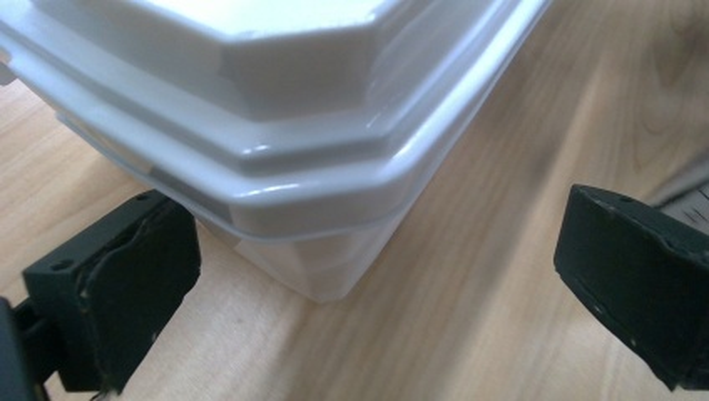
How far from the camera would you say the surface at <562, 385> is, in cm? 15.1 centimetres
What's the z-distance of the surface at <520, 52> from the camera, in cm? 23.7 centimetres
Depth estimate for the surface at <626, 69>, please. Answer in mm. 233 millimetres
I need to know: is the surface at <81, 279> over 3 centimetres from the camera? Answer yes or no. yes
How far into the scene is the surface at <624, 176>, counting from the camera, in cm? 19.7 centimetres
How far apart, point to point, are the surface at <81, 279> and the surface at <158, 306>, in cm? 1.8 centimetres
